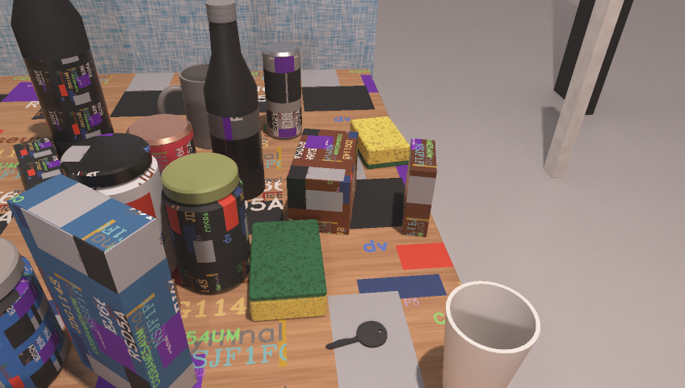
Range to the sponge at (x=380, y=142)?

about 673 millimeters

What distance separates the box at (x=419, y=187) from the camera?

about 519 millimeters

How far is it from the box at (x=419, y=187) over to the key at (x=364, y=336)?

about 170 millimeters

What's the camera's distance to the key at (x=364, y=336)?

about 439 millimeters

